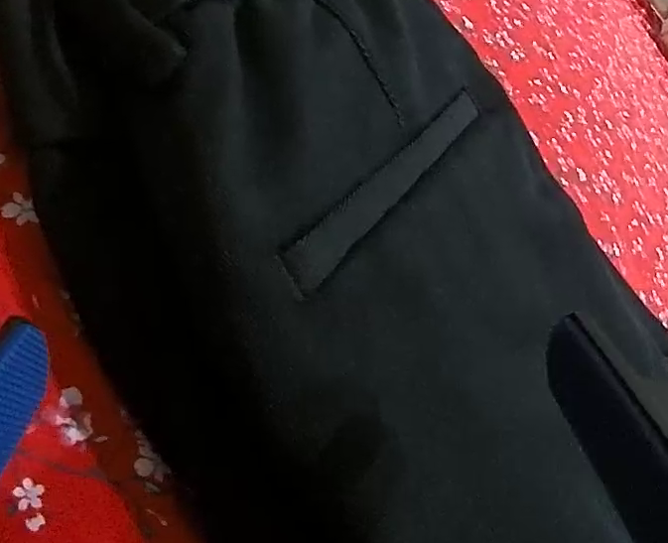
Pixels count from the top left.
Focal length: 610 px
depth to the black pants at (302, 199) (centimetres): 14.9
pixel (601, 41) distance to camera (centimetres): 65.4
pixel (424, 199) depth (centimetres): 18.1
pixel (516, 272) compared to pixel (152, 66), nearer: pixel (152, 66)
